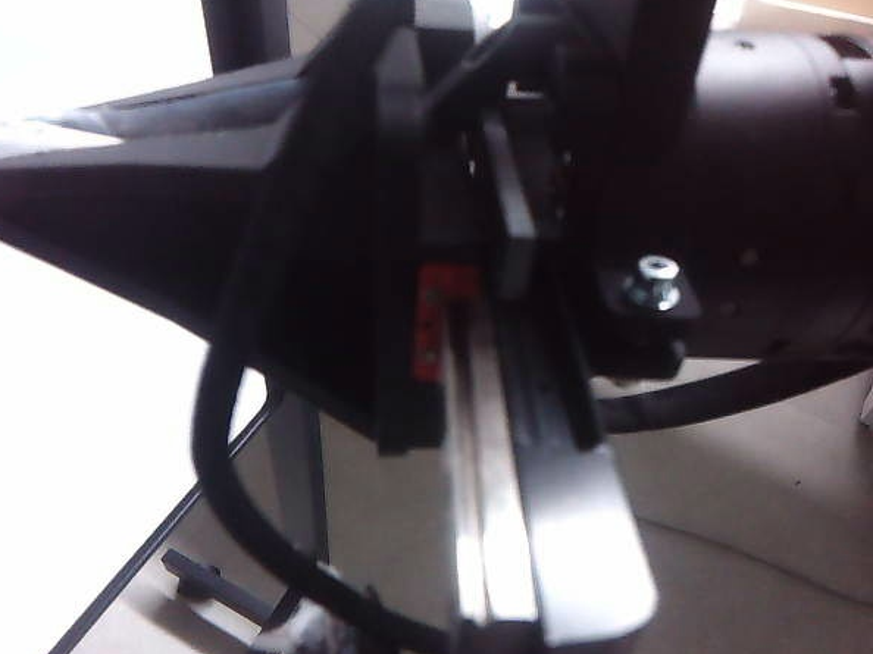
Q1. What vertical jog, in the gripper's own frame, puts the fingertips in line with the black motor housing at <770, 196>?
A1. 5.2 cm up

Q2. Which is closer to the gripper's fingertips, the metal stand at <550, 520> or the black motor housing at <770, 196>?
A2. The metal stand

